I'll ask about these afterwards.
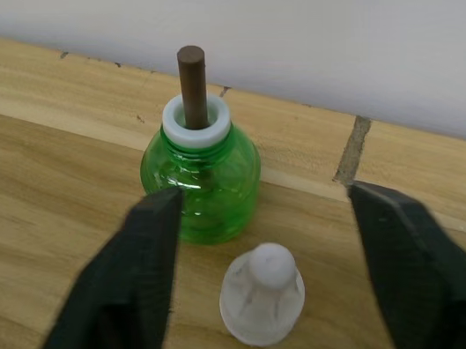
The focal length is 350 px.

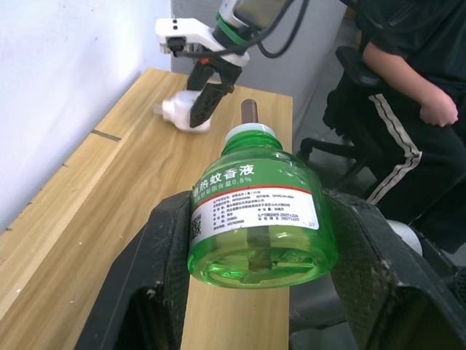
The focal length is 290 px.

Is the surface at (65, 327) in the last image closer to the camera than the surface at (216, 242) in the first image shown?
no

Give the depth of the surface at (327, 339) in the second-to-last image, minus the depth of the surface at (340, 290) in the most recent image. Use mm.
48 millimeters

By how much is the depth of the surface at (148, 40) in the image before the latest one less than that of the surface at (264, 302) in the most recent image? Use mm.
83 millimeters

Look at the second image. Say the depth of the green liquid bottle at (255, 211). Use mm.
68 millimeters

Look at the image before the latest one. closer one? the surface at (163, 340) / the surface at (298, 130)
the surface at (163, 340)

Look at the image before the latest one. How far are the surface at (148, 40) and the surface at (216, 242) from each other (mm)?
126 millimeters

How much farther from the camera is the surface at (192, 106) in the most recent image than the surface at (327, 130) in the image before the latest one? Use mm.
216 millimeters

